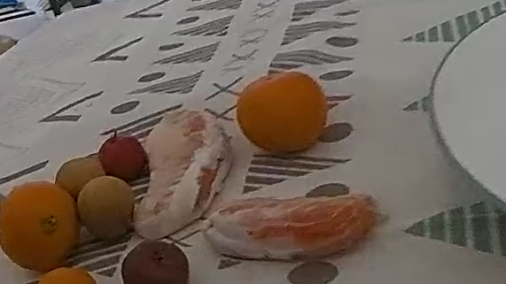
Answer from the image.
**Image-space vertical direction needed to move the small orange fruit near x=283, y=109 onto the dark brown round fruit near x=155, y=269: up or down?**
Down.

**Does the small orange fruit near x=283, y=109 have a width below 1in?**
No.

**Does the small orange fruit near x=283, y=109 need to move down or up in the image so that it reaches the small red fruit near x=120, y=157?**
Down.

**To get to the small red fruit near x=120, y=157, must the small orange fruit near x=283, y=109 move right or left in the picture?**
Left.

**If the robot picked up the small orange fruit near x=283, y=109, would it need to carry it left or right to reach the dark brown round fruit near x=155, y=269?**
Left.

